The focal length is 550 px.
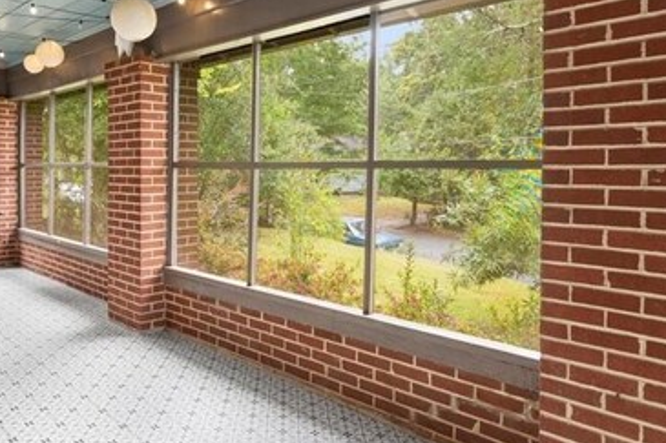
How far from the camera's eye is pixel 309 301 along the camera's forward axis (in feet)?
11.9

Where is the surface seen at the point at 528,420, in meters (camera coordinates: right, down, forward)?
(0.87, 0.89, 2.71)

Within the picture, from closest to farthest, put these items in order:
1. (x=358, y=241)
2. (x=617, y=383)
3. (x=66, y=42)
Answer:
1. (x=617, y=383)
2. (x=358, y=241)
3. (x=66, y=42)

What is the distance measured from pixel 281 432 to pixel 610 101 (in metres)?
2.23

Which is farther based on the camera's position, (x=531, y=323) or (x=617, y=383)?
(x=531, y=323)

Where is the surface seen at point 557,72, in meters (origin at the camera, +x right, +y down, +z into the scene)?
(0.90, -0.62, 2.31)

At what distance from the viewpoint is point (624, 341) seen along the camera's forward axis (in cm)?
222

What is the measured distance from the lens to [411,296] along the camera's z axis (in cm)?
392

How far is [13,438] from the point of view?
9.08ft

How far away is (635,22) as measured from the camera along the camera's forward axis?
83.0 inches

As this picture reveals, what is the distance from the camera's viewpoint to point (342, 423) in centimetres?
317

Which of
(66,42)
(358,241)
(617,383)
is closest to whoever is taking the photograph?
(617,383)

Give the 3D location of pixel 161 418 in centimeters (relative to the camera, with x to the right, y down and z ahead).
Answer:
(-97, 109, 309)

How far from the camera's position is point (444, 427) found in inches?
118

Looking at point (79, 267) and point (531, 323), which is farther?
point (79, 267)

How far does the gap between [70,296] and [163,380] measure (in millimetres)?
2603

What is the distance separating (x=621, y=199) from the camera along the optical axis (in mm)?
2196

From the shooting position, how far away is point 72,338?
4287 millimetres

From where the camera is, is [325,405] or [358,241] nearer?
[325,405]

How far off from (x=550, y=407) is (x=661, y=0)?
161 cm

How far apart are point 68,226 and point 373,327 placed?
15.3 feet

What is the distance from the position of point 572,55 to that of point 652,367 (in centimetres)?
120

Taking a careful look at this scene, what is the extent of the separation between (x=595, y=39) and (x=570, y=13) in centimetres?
15
